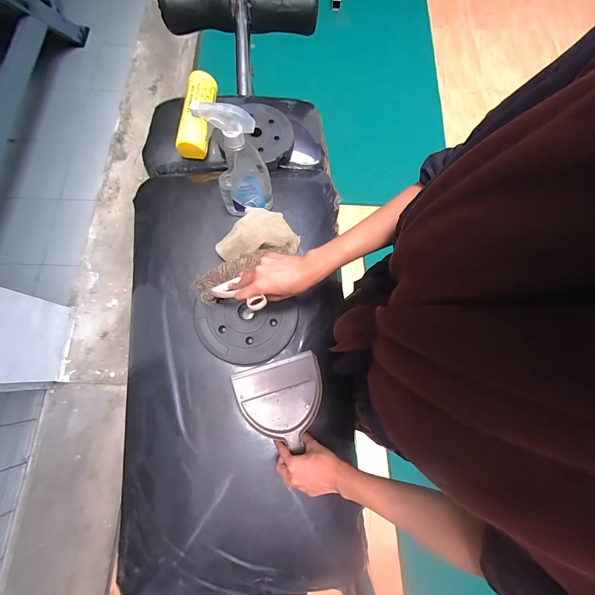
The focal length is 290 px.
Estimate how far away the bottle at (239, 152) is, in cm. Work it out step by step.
Opposite edges: (198, 101), (241, 216)
Real size ≈ 20.4 cm
Apparent size = √((241 − 198)² + (216 − 101)²) = 123 px
Distance = focal length × real size ÷ apparent size = 290 × 20.4 ÷ 123 = 48.1 cm
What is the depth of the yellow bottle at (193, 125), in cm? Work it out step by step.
Opposite edges: (203, 70), (189, 158)
Real size ≈ 19.6 cm
Apparent size = √((203 − 189)² + (158 − 70)²) = 89 px
Distance = focal length × real size ÷ apparent size = 290 × 19.6 ÷ 89 = 63.9 cm
